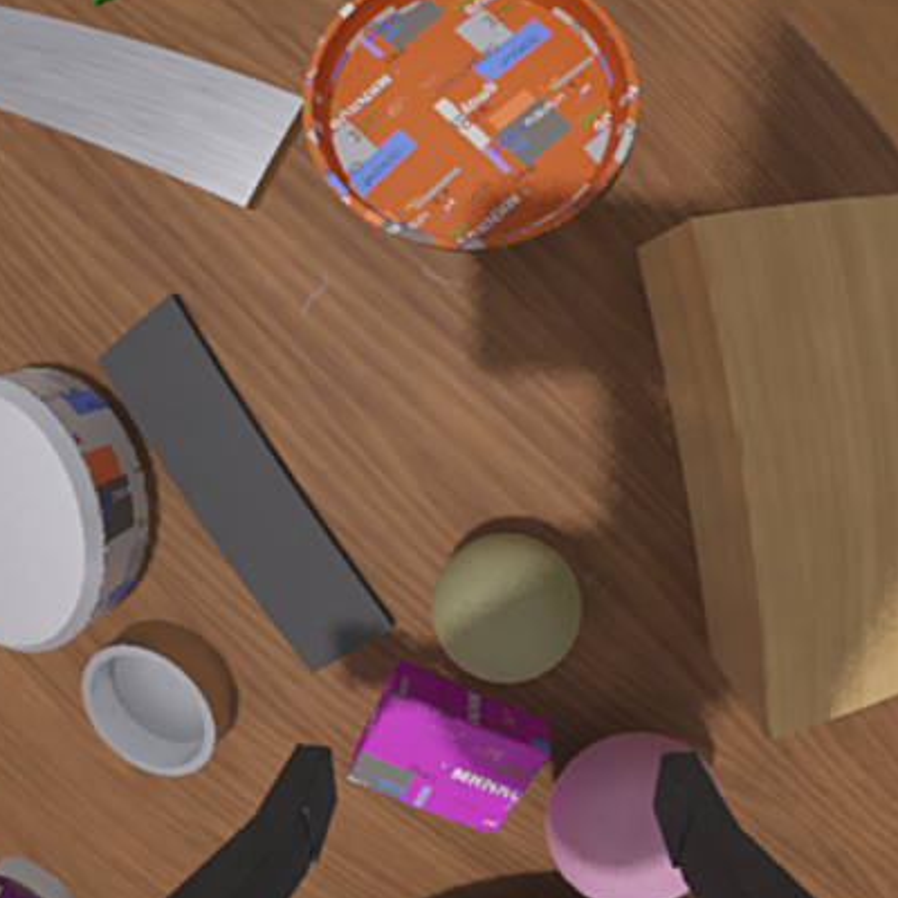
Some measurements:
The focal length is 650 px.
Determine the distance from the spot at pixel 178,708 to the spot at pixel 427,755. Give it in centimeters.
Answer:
8.9 cm
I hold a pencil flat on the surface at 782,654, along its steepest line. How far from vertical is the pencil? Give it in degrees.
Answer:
90 deg
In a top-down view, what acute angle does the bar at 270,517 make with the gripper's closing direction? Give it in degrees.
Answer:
57 deg
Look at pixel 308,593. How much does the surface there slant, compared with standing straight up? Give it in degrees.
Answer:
90 deg
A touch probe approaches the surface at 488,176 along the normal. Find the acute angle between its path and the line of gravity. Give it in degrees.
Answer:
0 deg
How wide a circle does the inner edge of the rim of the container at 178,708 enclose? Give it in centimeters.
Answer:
4.3 cm
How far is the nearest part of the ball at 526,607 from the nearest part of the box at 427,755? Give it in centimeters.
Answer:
1.8 cm
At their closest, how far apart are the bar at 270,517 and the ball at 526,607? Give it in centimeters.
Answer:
1.9 cm
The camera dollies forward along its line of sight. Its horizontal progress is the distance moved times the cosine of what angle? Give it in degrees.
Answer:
80 deg
